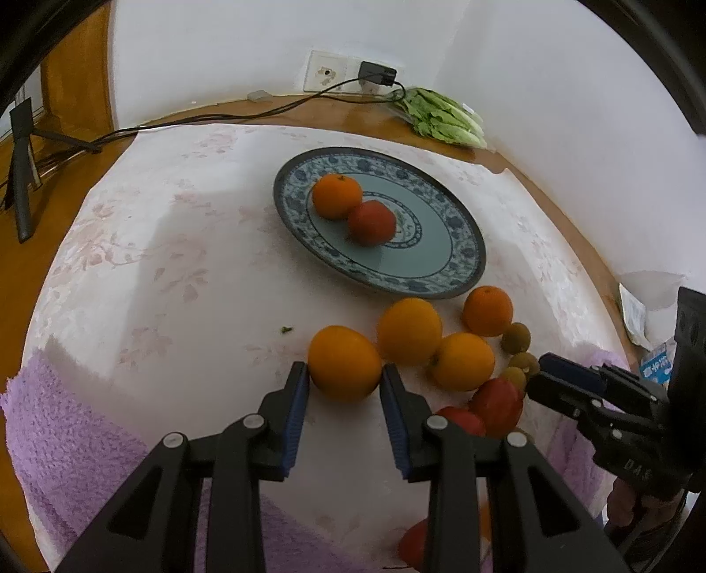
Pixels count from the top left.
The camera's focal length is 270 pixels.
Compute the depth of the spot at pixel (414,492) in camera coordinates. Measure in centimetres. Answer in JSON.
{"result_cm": 10.8}

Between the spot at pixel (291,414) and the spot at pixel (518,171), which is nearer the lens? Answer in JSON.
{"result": "spot at pixel (291,414)"}

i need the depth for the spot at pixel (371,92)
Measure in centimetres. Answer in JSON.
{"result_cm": 46.4}

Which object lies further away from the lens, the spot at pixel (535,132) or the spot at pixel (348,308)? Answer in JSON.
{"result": "spot at pixel (535,132)"}

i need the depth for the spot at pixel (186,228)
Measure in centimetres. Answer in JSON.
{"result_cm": 15.8}

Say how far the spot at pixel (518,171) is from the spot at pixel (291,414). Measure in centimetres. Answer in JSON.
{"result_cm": 71.0}

